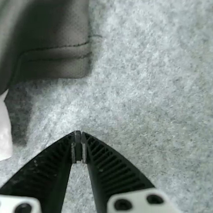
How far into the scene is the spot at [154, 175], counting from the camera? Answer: Roughly 14 cm
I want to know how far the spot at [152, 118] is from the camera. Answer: Roughly 13 cm
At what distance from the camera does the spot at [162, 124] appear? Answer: Roughly 13 cm
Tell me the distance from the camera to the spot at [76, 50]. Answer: Roughly 10 cm
